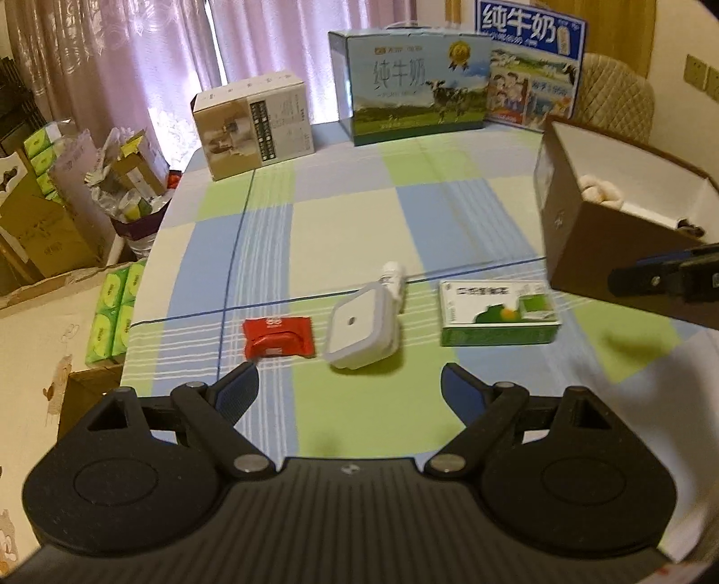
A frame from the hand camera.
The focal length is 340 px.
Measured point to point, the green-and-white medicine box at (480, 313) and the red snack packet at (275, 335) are 18.3 cm apart.
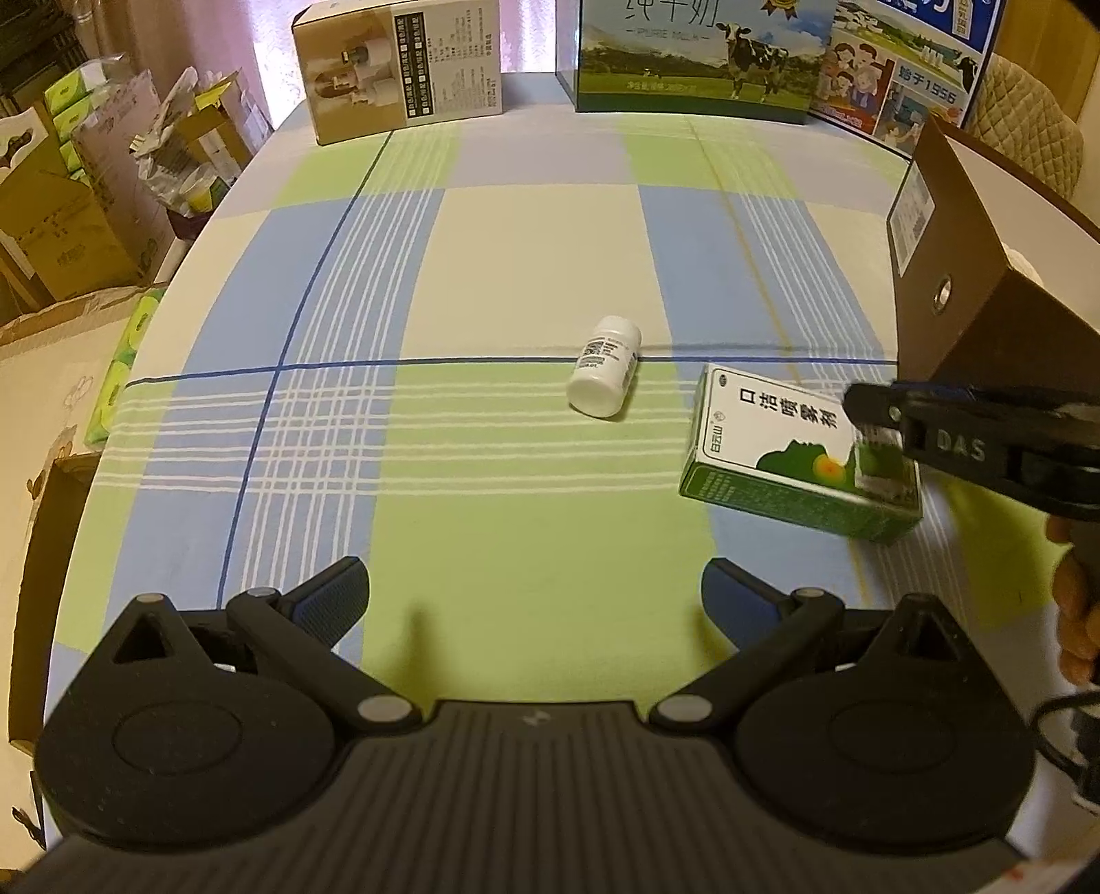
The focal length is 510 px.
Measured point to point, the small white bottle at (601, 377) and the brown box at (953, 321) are 18.9 cm apart.
